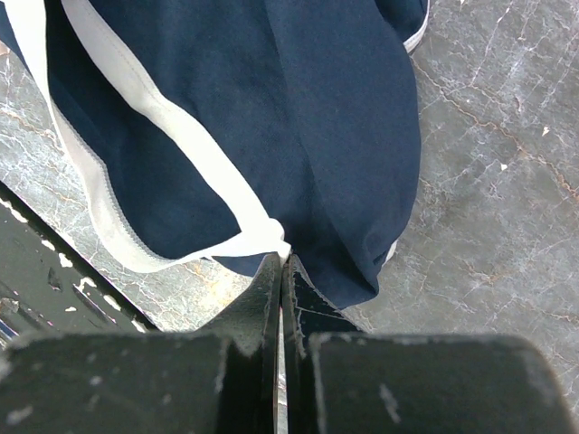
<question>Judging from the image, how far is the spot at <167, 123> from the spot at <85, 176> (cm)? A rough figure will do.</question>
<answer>I get 5 cm.</answer>
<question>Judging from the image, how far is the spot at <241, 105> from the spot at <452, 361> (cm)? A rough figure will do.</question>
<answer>I get 17 cm.</answer>
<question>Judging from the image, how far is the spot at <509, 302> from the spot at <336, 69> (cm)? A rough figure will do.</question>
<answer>I get 15 cm.</answer>
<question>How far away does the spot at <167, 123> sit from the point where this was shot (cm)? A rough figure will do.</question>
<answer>Roughly 19 cm.</answer>
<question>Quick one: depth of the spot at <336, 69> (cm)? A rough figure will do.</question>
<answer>The camera is 17 cm from the spot at <336, 69>.</answer>
